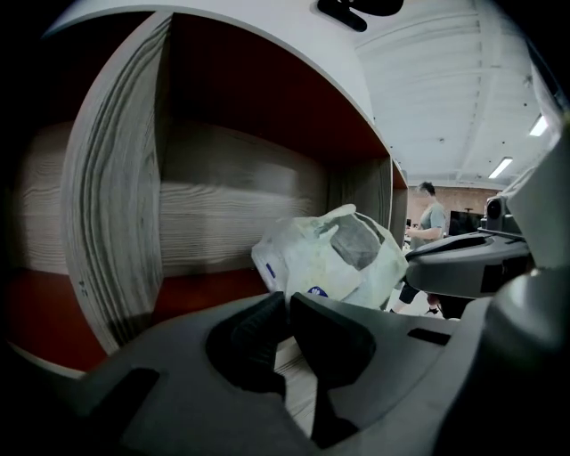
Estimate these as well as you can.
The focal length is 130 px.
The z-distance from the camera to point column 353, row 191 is 23.9 cm.
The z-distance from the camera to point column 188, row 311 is 10.5 cm.
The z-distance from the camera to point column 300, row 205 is 24.7 cm.
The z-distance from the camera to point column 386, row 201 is 18.9 cm.
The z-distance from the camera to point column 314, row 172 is 25.9 cm.
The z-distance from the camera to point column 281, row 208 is 22.3 cm.
